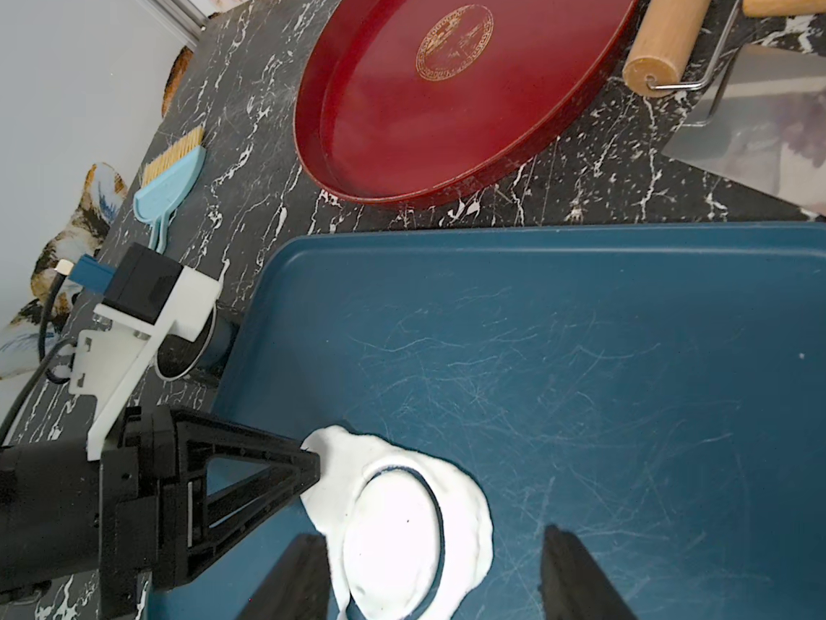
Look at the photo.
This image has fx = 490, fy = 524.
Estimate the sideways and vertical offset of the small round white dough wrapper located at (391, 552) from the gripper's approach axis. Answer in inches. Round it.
Move 1 inch to the left and 5 inches down.

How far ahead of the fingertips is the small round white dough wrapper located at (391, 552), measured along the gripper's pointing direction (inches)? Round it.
4 inches.

